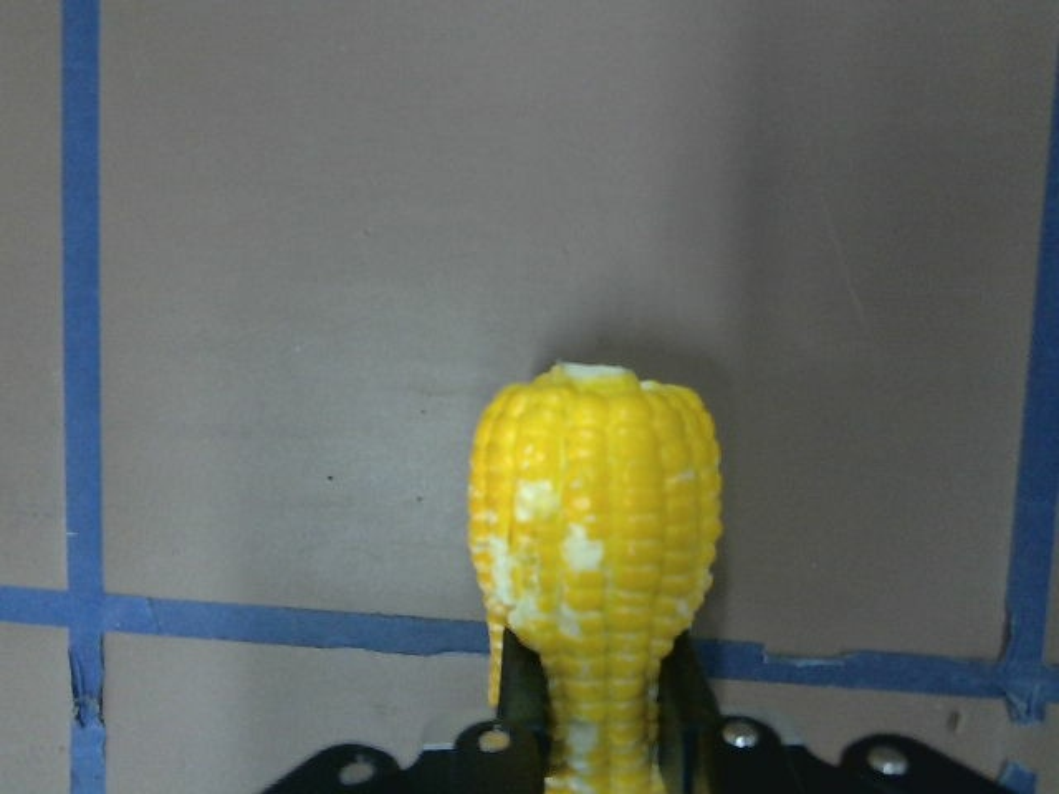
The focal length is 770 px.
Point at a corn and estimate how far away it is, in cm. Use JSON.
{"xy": [593, 495], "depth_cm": 13.7}
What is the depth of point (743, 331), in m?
0.184
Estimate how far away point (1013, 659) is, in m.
0.186
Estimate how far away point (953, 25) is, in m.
0.175
